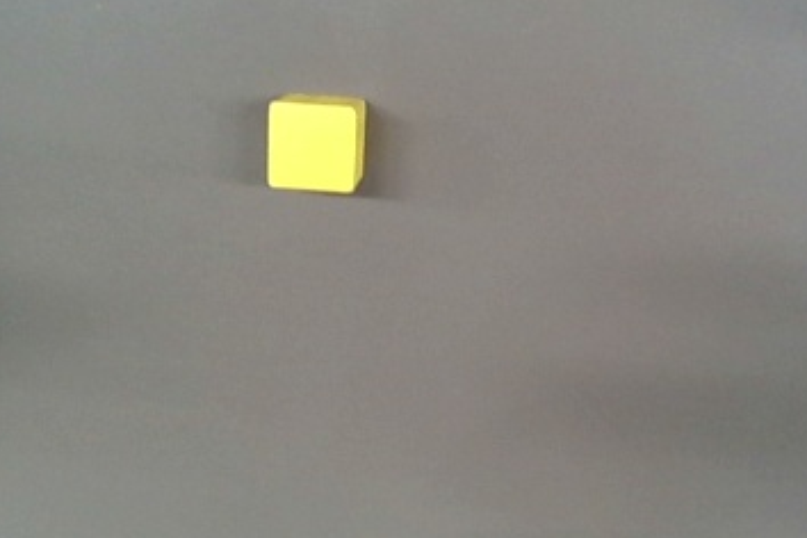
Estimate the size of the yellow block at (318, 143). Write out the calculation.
True span ≈ 5.3 cm
Edge pixels: (270, 141), (364, 145)
Span in pixels = sqrt((364 - 270)^2 + (145 - 141)^2) = 94 px
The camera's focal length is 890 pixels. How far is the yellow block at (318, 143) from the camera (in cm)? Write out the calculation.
Distance = focal length * true span / span in pixels = 890 * 5.3 / 94 = 50.2 cm
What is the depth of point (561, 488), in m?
0.613
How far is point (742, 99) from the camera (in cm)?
54.3
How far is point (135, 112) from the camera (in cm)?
54.1
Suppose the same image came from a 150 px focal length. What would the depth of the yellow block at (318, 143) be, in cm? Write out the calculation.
Distance = focal length * true span / span in pixels = 150 * 5.3 / 94 = 8.5 cm
